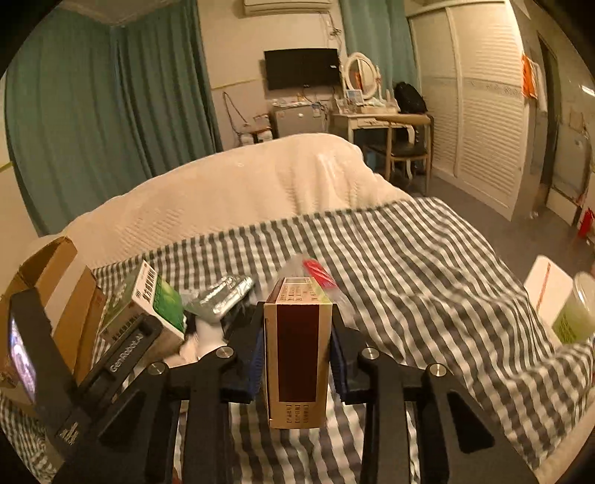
farther object (pixel (427, 174) | pixel (171, 217)) - Pixel (427, 174).
farther object (pixel (337, 261) | pixel (189, 83)) - Pixel (189, 83).
farther object (pixel (354, 278) | pixel (259, 82)) - Pixel (259, 82).
distance from camera to pixel (253, 243) - 14.5 inches.
range pixel (259, 82) to pixel (171, 217) - 79.4 inches.
